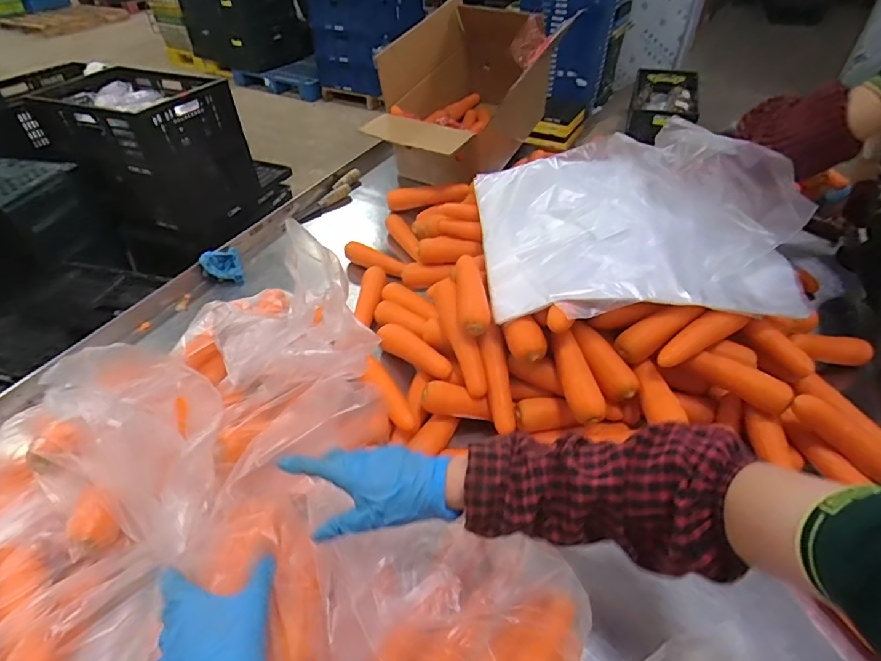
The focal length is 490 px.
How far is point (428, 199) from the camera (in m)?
1.080
